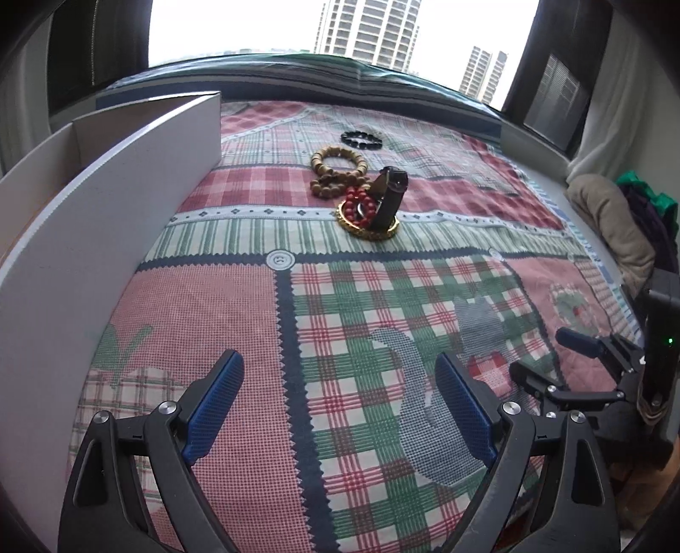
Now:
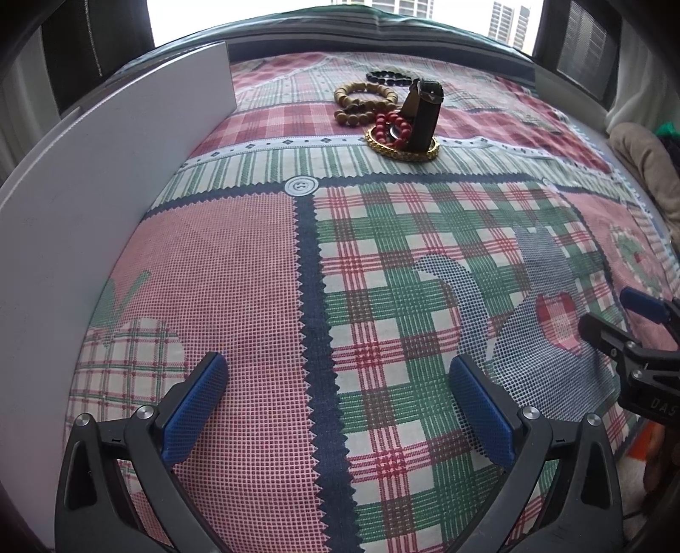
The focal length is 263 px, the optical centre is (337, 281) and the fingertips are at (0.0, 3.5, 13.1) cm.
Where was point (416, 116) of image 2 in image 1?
[382, 199]
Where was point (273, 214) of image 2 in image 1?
[257, 286]
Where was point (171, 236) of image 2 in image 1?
[168, 294]
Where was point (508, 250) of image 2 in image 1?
[447, 322]
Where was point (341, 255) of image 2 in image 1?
[312, 326]
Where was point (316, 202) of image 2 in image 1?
[293, 277]
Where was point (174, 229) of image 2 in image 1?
[171, 289]
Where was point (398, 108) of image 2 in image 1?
[366, 183]
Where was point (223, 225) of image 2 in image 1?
[216, 291]
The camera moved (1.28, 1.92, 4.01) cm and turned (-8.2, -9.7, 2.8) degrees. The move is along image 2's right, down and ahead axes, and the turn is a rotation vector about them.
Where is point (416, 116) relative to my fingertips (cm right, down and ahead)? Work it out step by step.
Match in image 1: (382, 199)
Lens distortion: too large to triangulate
Estimated depth ≈ 16.3 cm
Right of the camera ≈ 5.9 cm
Down from the camera ≈ -12.4 cm
Offset = (right, down, depth) - fingertips = (5.9, -12.4, 16.3) - (0.0, 3.5, 13.1) = (5.9, -15.9, 3.2) cm
Is that point where the fingertips would close? no
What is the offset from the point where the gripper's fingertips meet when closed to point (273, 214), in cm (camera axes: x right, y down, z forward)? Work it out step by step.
Match in image 1: (257, 286)
Lens distortion: too large to triangulate
Estimated depth ≈ 15.6 cm
Right of the camera ≈ -4.0 cm
Down from the camera ≈ -4.1 cm
Offset = (right, down, depth) - fingertips = (-4.0, -4.1, 15.6) - (0.0, 3.5, 13.1) = (-4.0, -7.6, 2.5) cm
Is that point where the fingertips would close? no
